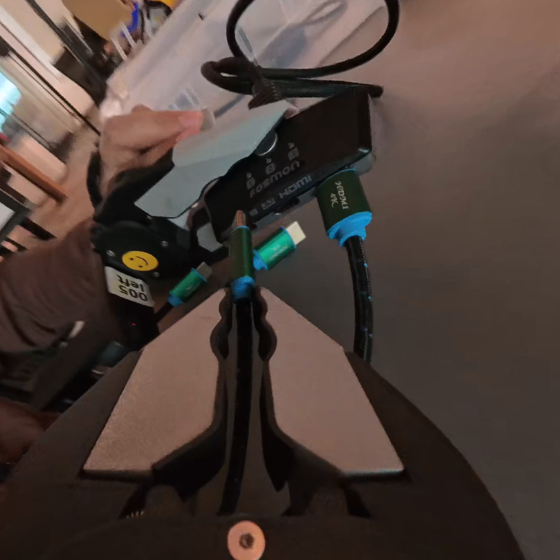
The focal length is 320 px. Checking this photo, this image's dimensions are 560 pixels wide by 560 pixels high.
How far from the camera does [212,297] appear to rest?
122 millimetres

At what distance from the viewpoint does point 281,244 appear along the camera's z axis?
223mm

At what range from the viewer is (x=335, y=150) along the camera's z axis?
0.159 meters

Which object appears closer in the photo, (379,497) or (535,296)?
(379,497)

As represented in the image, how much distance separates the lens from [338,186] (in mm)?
155

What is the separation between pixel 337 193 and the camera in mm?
154

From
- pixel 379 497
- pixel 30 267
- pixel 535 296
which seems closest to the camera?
pixel 379 497

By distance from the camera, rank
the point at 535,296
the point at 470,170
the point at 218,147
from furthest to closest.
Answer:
the point at 470,170
the point at 218,147
the point at 535,296

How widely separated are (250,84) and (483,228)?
0.162m

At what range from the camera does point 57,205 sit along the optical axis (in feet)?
15.411

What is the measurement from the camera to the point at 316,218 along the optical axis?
24.9cm

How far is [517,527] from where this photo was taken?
107 millimetres

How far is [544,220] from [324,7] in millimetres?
308

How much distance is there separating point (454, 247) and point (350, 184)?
0.068 meters

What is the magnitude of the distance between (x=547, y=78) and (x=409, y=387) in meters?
0.191

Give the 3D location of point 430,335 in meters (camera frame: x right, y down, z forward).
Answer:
(0.070, 0.028, 0.158)

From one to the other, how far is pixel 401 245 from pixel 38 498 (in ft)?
0.635

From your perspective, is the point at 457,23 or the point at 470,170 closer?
the point at 470,170

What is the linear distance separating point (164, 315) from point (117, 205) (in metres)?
0.109

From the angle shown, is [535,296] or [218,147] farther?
[218,147]

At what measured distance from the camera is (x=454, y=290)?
0.545ft

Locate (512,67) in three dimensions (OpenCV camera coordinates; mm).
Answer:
(139, -126, 233)

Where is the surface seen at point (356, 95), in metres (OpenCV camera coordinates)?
(0.033, -0.082, 0.163)
